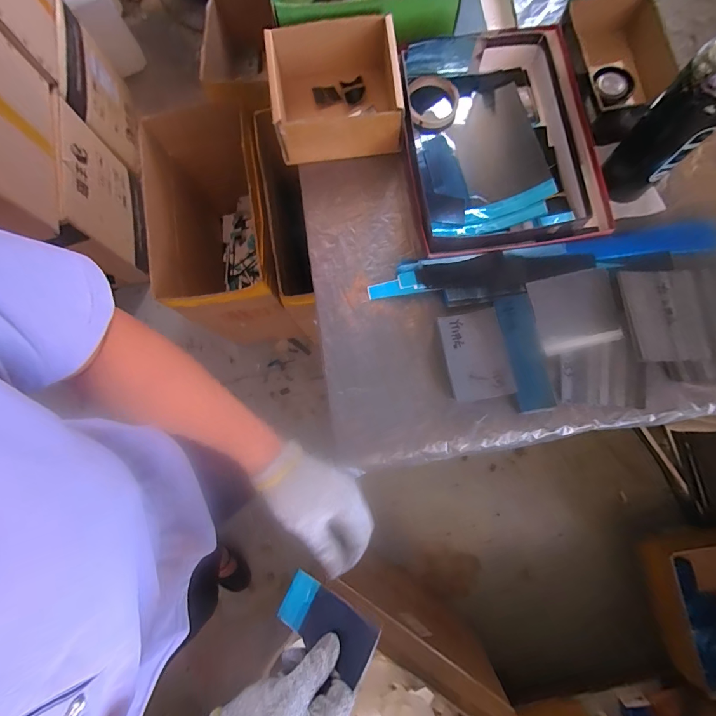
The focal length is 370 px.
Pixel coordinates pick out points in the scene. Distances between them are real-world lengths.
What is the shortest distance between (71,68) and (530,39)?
1.527m

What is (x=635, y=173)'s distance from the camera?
1.808 feet

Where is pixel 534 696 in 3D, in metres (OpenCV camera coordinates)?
(0.515, 0.984, 1.079)

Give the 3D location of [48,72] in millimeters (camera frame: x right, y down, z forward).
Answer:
(-949, -876, 1148)

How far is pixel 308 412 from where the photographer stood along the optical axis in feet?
4.455

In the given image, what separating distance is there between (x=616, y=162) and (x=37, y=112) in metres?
1.540

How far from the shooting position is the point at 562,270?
56.1 cm

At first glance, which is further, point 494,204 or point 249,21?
point 249,21

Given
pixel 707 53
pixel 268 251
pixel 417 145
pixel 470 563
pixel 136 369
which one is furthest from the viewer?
pixel 470 563

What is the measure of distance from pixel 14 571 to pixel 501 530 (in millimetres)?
1313

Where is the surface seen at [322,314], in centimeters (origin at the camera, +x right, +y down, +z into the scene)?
(-5.5, -6.8, 57.7)

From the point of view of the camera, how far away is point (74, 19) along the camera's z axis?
136.3cm

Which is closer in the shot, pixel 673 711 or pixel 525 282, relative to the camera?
pixel 525 282

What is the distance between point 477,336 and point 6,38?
1.447m

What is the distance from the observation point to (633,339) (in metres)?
0.536

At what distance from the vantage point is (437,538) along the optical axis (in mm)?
1227

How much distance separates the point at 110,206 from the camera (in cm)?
124.3

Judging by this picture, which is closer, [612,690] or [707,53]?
[707,53]

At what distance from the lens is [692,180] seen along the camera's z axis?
2.016ft

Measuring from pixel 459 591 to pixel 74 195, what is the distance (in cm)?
169.7

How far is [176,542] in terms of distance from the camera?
40.3 cm

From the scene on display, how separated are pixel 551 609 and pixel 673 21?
4.908 ft

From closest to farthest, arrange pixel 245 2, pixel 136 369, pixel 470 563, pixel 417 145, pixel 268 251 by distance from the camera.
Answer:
pixel 136 369 → pixel 417 145 → pixel 268 251 → pixel 245 2 → pixel 470 563
